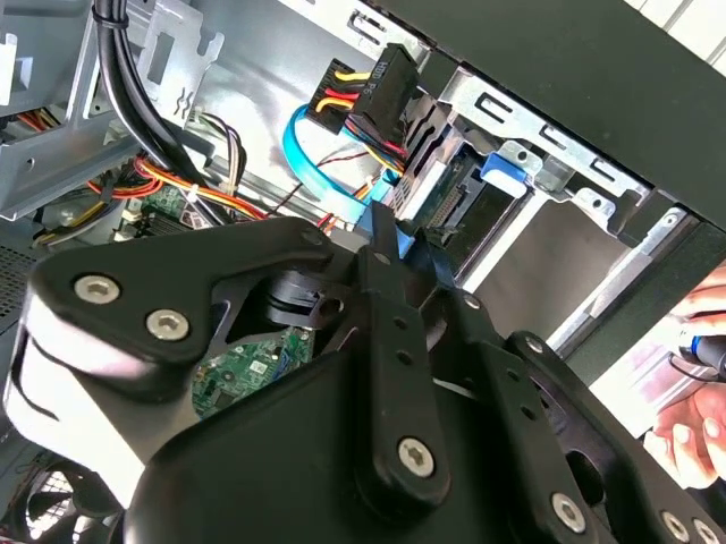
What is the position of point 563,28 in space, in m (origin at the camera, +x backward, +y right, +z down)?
(-0.129, 0.058, -0.070)

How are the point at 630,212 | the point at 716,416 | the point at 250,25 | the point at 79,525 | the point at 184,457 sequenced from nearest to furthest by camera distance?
1. the point at 184,457
2. the point at 630,212
3. the point at 250,25
4. the point at 79,525
5. the point at 716,416

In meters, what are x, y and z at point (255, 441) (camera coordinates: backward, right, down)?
(-0.064, -0.015, 0.025)

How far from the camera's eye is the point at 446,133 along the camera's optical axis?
196 millimetres

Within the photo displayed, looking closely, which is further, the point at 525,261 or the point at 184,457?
the point at 525,261

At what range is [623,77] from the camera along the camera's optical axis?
0.440ft

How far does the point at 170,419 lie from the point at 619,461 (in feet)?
0.280

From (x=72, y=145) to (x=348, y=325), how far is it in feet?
0.628

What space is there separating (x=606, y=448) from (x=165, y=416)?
87 mm

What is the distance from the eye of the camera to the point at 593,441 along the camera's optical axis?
9.6cm

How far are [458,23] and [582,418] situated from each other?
0.111 metres

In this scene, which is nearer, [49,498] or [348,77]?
[348,77]

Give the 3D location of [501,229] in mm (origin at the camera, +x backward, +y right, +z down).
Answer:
(-181, 57, -16)

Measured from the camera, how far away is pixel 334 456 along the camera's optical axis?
6.7 centimetres

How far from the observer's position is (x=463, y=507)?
6.9 cm

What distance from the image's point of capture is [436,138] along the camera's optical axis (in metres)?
0.206

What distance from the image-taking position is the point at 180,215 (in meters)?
0.319

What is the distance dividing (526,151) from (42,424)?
15.6cm

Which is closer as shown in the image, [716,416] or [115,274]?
[115,274]

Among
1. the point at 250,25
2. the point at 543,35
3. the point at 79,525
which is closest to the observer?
the point at 543,35

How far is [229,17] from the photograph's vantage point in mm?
279

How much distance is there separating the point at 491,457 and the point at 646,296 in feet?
0.409

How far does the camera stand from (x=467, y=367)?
0.103 meters
